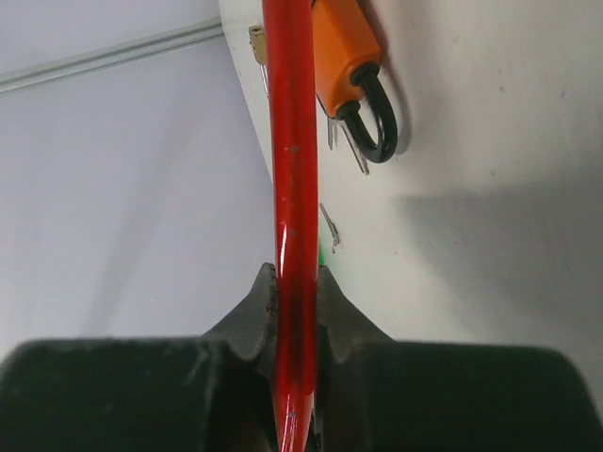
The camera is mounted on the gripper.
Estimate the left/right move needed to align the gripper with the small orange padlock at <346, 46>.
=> 0.016 meters to the right
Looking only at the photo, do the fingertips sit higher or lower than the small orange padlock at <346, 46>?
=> lower
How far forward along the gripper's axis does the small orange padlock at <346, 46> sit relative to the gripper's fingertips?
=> about 0.042 meters
